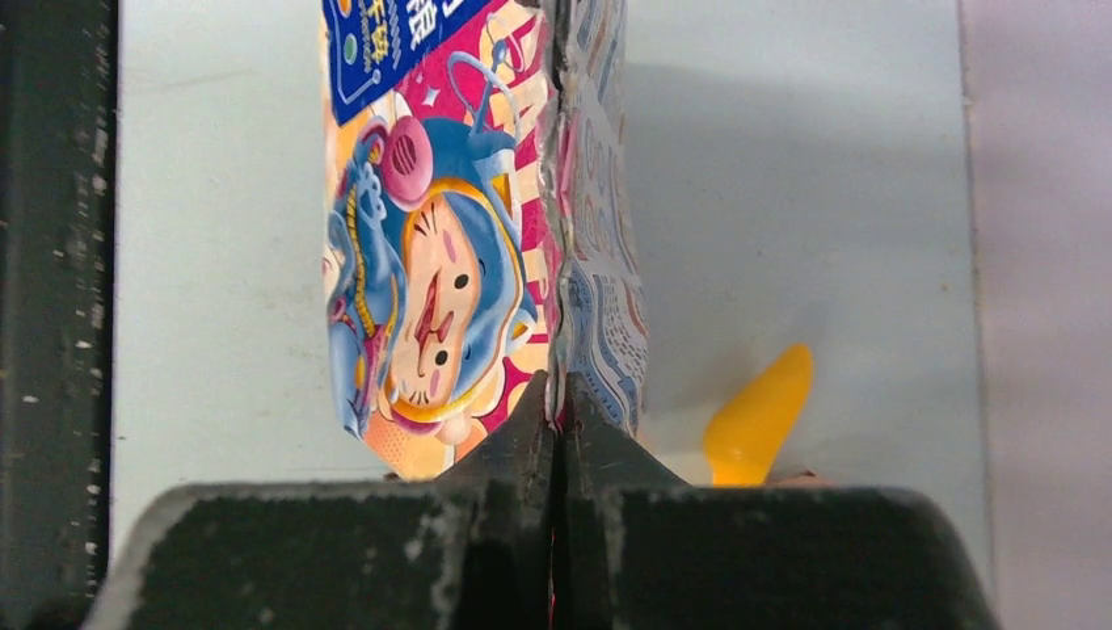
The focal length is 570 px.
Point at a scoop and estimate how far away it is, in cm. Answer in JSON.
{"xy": [750, 425], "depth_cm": 41.0}
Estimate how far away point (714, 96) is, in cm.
46.9
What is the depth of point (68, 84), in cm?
32.9
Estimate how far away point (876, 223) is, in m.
0.517
